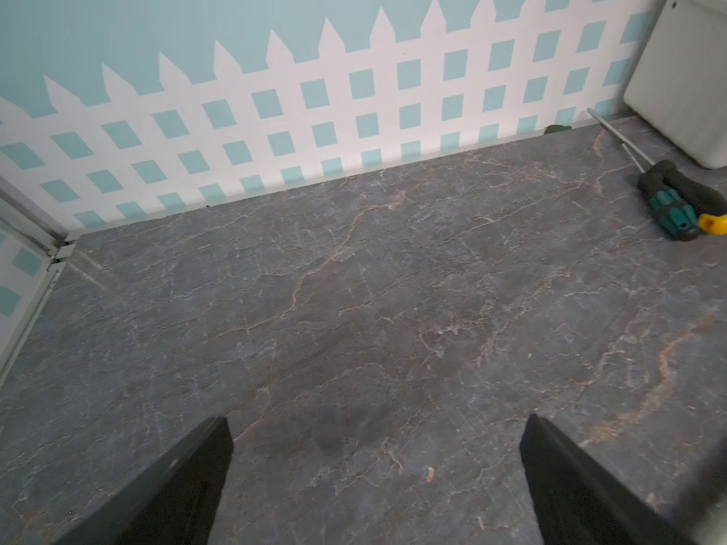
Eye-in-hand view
In three-dimensional space, how far apart are the spot at pixel <313, 428> and the spot at pixel <554, 521>?
roughly 19.6 cm
I'd like to know the distance between the spot at pixel <607, 81> and the spot at pixel <341, 366>.
roughly 51.8 cm
How far is the spot at pixel <313, 428> from me, looking through this camera?
roughly 24.7 cm
Camera distance of the spot at pixel <607, 81>?
roughly 41.8 cm
